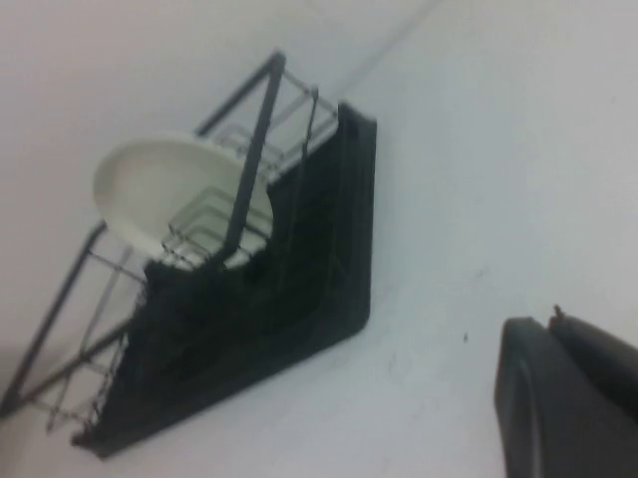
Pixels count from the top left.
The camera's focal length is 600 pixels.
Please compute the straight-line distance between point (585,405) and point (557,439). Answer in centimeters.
1 cm
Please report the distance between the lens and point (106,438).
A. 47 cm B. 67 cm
B
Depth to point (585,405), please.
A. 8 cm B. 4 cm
A
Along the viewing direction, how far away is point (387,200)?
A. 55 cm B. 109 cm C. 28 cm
A
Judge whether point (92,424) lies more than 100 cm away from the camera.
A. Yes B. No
B
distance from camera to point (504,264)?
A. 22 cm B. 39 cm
B
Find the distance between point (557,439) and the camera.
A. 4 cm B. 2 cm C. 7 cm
C
